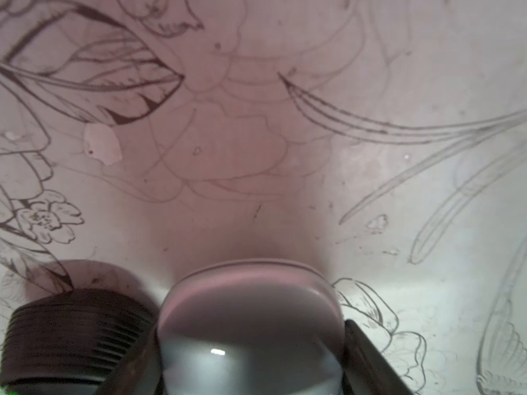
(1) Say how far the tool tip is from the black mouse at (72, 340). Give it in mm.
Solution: About 64 millimeters.
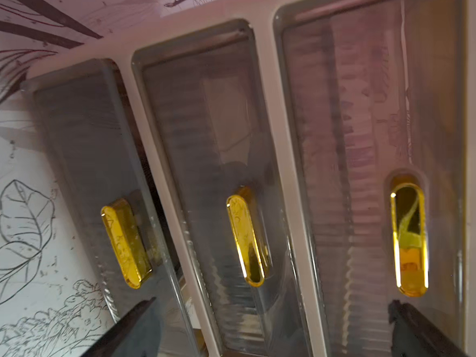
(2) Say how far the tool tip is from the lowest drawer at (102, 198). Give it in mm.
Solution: About 128 millimeters.
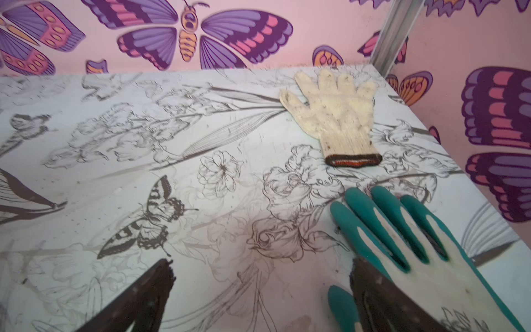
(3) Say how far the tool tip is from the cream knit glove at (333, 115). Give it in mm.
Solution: About 243 millimeters.
